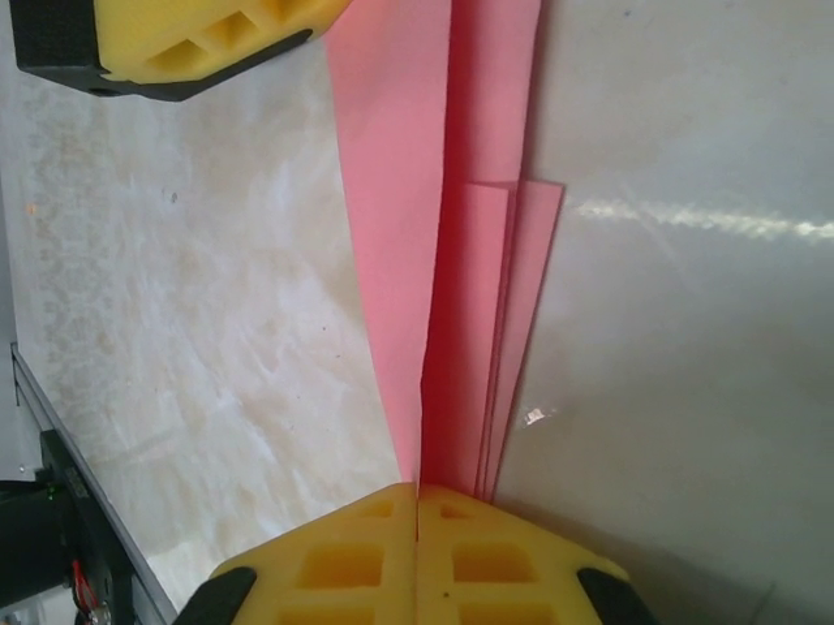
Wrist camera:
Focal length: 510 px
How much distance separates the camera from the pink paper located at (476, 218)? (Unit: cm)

About 7.9 centimeters from the camera.

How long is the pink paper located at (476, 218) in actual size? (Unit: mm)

It measures roughly 51 millimeters.

